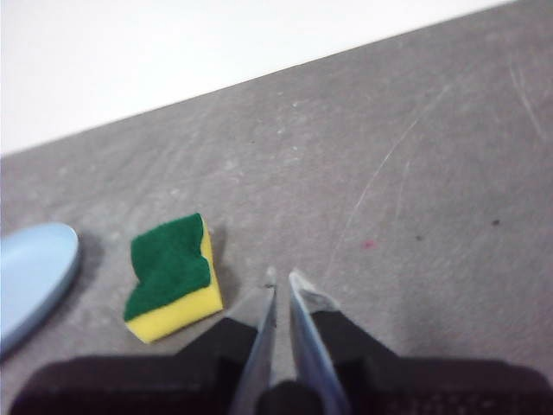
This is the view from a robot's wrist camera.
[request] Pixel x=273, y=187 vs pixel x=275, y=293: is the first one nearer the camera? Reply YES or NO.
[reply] NO
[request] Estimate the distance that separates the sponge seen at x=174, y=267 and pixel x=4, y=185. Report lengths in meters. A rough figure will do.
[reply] 0.61
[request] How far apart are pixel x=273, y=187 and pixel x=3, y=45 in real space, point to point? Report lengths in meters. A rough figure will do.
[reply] 0.69
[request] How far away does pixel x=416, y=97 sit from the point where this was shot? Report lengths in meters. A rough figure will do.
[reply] 0.47
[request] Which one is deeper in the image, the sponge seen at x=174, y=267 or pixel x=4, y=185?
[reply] pixel x=4, y=185
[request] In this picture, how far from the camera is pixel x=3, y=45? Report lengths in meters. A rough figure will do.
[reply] 0.75
